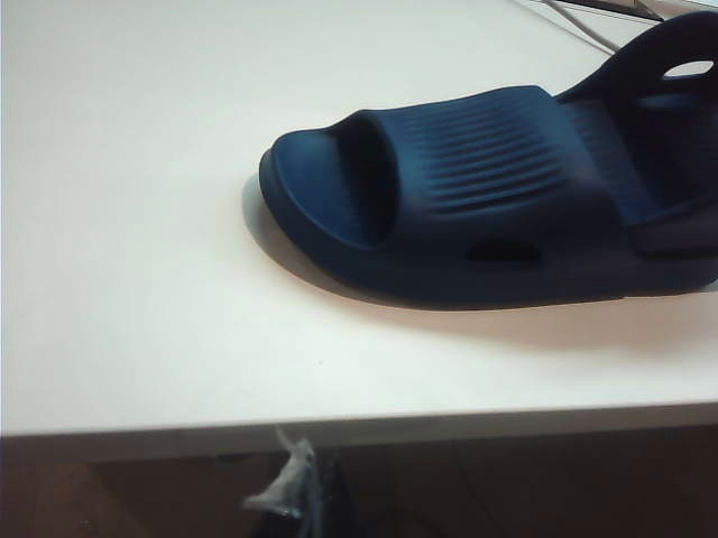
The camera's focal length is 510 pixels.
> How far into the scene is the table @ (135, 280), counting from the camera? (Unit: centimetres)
The depth is 21.9 cm.
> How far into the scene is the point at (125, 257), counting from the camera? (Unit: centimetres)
The depth is 22.6 cm.
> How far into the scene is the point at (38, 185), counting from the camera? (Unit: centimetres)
The depth is 24.5 cm.
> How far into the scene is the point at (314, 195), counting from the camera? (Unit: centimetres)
The depth is 24.3 cm.
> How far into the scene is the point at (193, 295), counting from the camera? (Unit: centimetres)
The depth is 21.9 cm.
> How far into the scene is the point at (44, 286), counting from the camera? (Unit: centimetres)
The depth is 20.7 cm.
